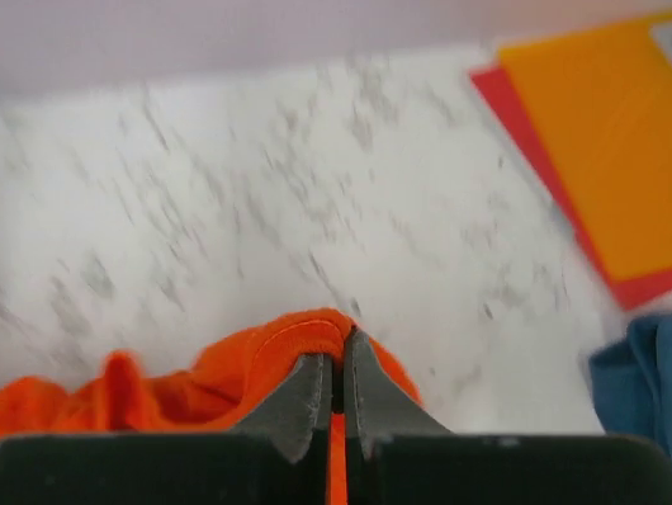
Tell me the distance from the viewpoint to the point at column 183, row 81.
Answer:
0.613 metres
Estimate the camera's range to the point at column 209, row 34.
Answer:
0.563 metres
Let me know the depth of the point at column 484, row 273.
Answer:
0.489 metres
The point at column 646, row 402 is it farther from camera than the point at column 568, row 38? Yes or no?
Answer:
no
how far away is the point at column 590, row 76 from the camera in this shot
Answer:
0.565 metres
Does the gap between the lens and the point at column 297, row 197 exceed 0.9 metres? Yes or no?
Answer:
no
